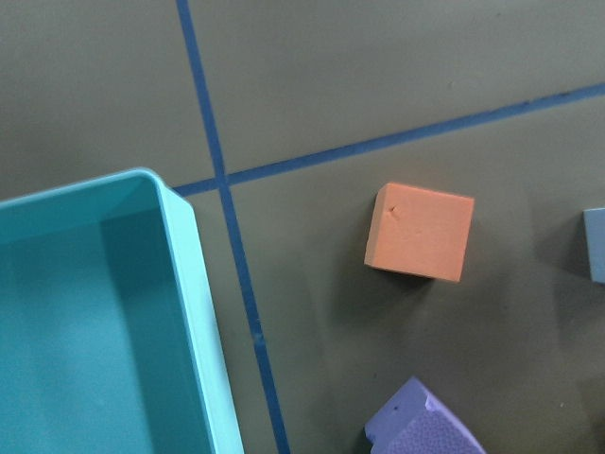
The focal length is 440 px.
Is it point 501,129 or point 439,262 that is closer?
point 439,262

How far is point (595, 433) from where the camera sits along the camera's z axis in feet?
1.198

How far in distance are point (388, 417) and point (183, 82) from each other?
0.325 meters

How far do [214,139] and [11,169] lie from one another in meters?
0.178

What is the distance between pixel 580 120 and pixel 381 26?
18.7 cm

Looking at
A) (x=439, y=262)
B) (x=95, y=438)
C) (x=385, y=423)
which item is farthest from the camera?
(x=95, y=438)

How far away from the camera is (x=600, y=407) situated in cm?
36.6

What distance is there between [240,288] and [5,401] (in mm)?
223

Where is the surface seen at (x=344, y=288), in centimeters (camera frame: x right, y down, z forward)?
(3.5, 4.9, 37.2)

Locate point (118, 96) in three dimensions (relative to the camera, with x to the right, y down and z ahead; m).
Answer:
(-0.159, -0.115, 0.380)

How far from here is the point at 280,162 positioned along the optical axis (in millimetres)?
376

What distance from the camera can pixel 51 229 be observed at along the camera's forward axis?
365mm

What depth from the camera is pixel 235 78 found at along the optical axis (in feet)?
1.243

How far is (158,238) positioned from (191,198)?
0.045 meters

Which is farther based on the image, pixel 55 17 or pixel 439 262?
pixel 55 17

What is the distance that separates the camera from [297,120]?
0.377 meters

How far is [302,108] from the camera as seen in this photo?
37.7cm

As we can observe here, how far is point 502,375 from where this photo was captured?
1.205 feet

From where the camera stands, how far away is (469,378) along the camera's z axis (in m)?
0.368

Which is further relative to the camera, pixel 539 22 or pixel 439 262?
pixel 539 22

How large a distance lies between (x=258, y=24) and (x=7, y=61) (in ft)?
0.732

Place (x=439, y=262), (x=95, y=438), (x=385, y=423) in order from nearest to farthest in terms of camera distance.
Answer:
(x=439, y=262), (x=385, y=423), (x=95, y=438)

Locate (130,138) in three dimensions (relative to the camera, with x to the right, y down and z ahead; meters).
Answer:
(-0.148, -0.078, 0.379)
